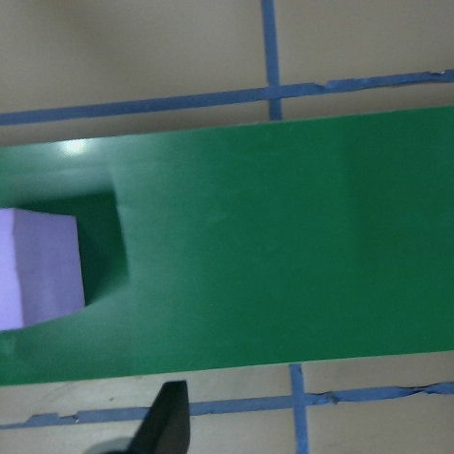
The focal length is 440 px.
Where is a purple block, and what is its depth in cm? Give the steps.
Position in the image: (31, 286)
Endpoints: (31, 212), (31, 324)
Apparent span = 324 − 212 = 112 px
True span ≈ 6.1 cm
Distance = focal length × true span ÷ apparent span = 440 × 6.1 ÷ 112 = 24.0 cm
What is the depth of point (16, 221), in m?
0.23
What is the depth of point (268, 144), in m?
0.27
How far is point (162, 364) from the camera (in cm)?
27.3
